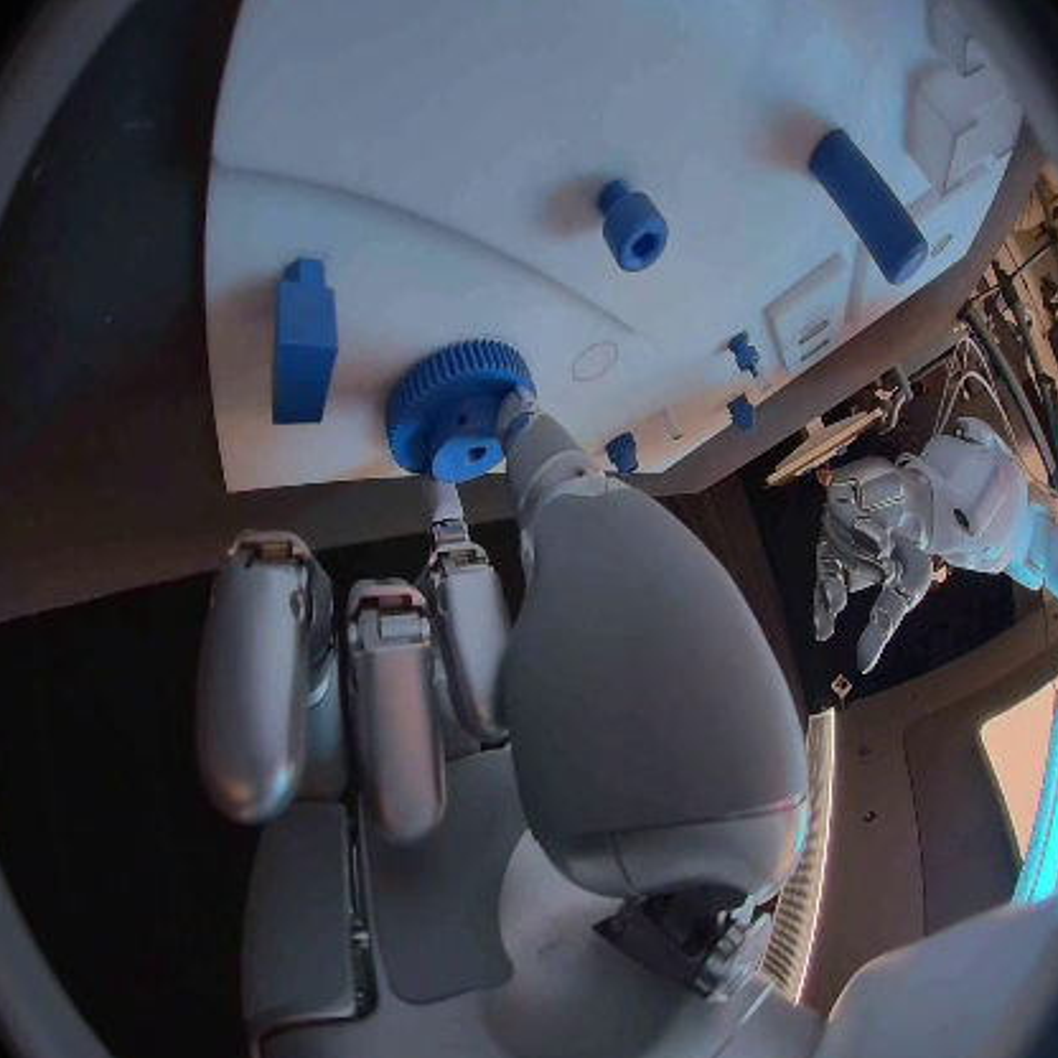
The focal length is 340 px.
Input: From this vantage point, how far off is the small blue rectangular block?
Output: I'd say 2.1 inches.
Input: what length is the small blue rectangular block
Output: About 1.2 inches, I think.
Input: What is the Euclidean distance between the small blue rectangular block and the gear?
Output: ~2.4 inches
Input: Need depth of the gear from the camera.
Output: Depth: 4.3 inches.
